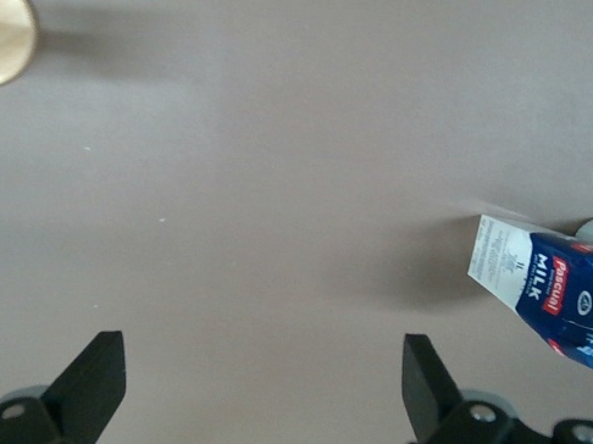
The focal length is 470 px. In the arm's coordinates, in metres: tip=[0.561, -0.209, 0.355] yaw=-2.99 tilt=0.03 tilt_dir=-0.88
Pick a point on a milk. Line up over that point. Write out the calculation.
Milk: pixel (566, 295)
Spot straight below the gripper: (289, 219)
Error right in the picture ≈ 0.215 m
Error up in the picture ≈ -0.041 m
Picture right, in the arm's axes = (cos(yaw), sin(yaw)) = (cos(-2.99), sin(-2.99)) = (-0.989, -0.151)
Picture up, in the arm's axes = (-sin(yaw), cos(yaw)) = (0.151, -0.989)
Move = error right * picture right + error up * picture up = 0.215 * (-0.989, -0.151) + (-0.041) * (0.151, -0.989) = (-0.219, 0.008) m
Target = tip + move = (0.561, -0.209) + (-0.219, 0.008) = (0.342, -0.201) m
Distance to move = sqrt((-0.219)^2 + 0.008^2) = 0.219 m
Lined up to begin with (within 0.02 m)? 0.219 >= 0.02, so no
